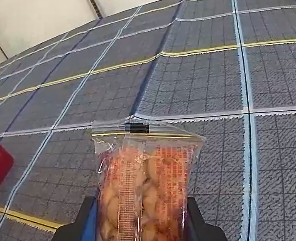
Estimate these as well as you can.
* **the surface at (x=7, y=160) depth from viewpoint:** 24.7 centimetres
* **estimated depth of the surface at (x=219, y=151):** 16.6 centimetres
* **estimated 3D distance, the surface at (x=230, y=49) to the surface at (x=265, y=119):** 11.6 centimetres
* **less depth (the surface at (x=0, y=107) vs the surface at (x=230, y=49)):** the surface at (x=230, y=49)
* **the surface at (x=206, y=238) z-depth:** 8.3 centimetres
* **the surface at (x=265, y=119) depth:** 17.1 centimetres
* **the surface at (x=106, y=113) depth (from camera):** 25.4 centimetres
